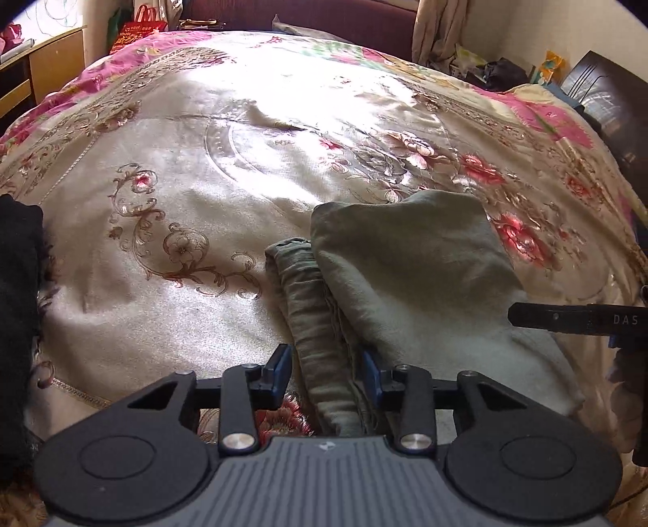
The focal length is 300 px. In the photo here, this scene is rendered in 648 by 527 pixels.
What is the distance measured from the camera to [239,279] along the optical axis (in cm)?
21.4

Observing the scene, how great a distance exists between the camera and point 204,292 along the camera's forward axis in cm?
20.4

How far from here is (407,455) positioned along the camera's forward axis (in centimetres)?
5.7

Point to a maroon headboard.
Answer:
(344, 20)

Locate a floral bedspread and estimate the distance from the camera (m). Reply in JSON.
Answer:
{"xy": [194, 170], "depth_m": 0.267}

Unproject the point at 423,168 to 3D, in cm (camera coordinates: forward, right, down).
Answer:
(38.2, 13.3, -15.6)

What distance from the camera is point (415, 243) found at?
0.200 meters

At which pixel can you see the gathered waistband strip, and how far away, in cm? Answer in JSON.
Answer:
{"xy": [319, 324], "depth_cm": 17.2}

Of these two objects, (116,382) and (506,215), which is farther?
(506,215)

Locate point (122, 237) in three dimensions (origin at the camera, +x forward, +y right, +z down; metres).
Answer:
(0.206, -0.168, -0.036)

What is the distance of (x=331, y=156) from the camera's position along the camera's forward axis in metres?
0.313

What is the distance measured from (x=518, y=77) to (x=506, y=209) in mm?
1586

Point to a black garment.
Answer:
[18, 307]

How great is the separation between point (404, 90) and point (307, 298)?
65.8 cm

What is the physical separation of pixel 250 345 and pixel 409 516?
0.516ft

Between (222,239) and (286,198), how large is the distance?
0.070m

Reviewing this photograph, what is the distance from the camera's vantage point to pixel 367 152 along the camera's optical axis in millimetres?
356

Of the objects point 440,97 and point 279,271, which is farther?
point 440,97

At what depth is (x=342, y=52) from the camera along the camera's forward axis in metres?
0.845

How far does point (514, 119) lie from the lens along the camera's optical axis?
0.739 m

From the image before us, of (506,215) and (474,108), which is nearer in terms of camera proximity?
(506,215)
